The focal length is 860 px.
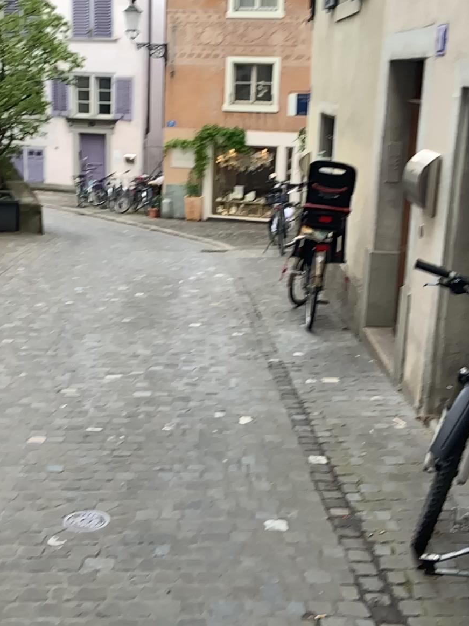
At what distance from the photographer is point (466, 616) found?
9.28ft

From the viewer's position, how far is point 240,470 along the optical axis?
158 inches

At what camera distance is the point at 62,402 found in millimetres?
4933

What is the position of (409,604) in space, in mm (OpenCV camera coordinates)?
(582, 969, 2905)

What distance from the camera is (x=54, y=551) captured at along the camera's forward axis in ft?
10.4

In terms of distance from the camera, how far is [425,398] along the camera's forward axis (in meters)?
4.82

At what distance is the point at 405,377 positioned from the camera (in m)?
5.02

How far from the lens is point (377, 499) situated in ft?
12.3

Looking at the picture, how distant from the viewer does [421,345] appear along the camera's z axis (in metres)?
4.87

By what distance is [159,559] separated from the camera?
124 inches
